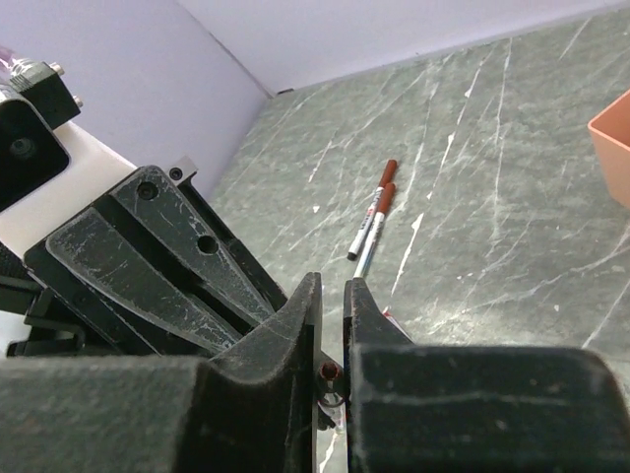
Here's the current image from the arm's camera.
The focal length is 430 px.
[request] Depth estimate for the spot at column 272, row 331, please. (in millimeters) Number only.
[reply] 97
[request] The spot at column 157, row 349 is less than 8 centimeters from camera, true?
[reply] No
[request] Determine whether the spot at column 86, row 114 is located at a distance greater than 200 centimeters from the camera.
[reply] No
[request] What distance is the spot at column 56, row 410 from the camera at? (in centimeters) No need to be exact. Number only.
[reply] 3
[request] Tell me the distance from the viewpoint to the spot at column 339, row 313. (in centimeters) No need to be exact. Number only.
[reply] 47
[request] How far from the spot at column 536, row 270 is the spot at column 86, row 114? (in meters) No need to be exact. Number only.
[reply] 0.71
